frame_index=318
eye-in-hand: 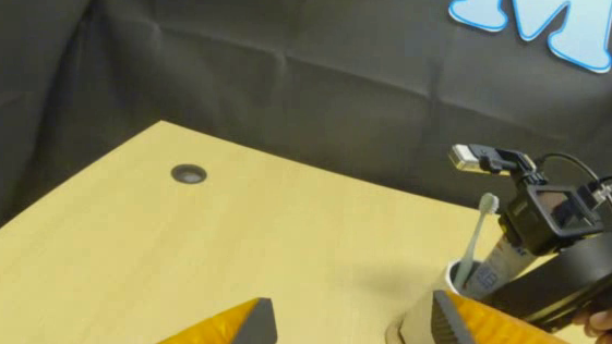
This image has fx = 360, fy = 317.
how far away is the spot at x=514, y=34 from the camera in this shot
It's 60.2 centimetres away.

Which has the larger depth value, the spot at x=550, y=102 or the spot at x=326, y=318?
The spot at x=550, y=102 sits farther back.

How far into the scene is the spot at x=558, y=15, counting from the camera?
Depth: 55.3 centimetres.

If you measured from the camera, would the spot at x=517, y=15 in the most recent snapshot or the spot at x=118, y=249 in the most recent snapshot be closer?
Closer: the spot at x=118, y=249 in the most recent snapshot

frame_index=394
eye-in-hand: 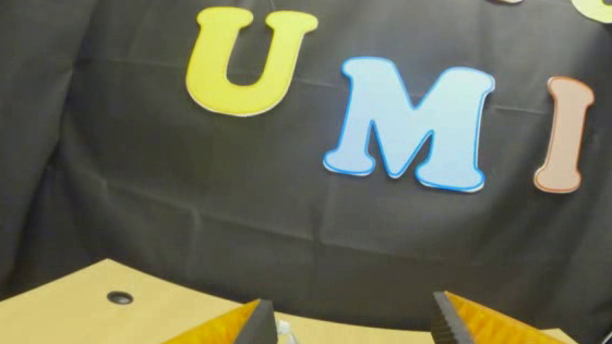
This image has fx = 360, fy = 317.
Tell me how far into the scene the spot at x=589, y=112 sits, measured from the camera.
The depth is 74.3 centimetres.

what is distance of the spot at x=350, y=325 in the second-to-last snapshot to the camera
About 38.6 centimetres.

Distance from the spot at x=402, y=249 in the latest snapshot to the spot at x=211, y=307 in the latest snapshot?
Around 49.7 centimetres.

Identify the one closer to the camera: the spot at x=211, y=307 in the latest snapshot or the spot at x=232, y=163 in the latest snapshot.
It looks like the spot at x=211, y=307 in the latest snapshot is nearer.

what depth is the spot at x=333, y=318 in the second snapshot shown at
Depth: 86.4 centimetres.

